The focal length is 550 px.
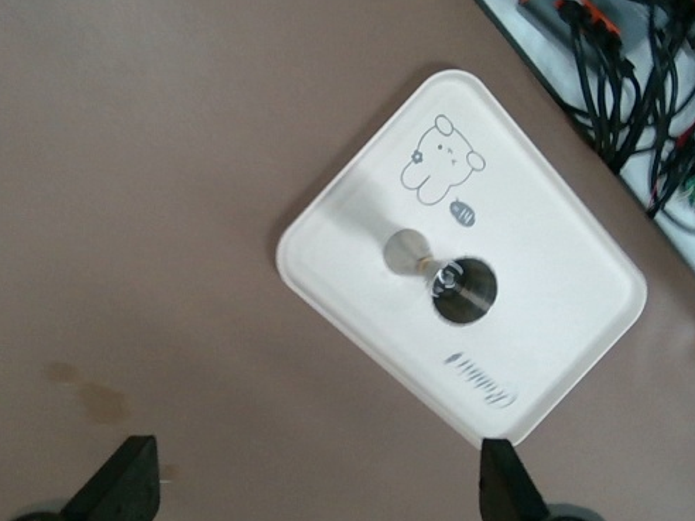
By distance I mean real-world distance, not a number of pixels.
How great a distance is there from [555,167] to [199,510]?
434 mm

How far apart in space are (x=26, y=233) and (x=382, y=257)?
0.886 feet

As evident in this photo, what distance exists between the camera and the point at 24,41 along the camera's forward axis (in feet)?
1.21

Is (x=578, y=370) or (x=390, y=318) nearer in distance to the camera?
(x=390, y=318)

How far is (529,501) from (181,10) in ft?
1.26

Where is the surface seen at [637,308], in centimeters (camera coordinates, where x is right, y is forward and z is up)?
(28.3, 52.8, -4.7)

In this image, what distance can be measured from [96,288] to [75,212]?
0.06m

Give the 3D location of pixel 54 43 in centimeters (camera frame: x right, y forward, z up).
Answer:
(-19.9, 37.2, 14.8)

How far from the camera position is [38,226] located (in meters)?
0.40

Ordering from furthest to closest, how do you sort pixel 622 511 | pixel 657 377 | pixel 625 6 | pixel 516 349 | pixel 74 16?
pixel 622 511, pixel 657 377, pixel 516 349, pixel 625 6, pixel 74 16

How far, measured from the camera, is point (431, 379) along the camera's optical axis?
49.7 centimetres

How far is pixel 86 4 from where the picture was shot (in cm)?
37.1

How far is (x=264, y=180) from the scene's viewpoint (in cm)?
42.5

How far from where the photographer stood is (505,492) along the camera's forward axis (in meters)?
0.12

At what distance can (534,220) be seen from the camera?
0.48m

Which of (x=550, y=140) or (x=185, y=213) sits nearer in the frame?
(x=185, y=213)

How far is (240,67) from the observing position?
40.2cm
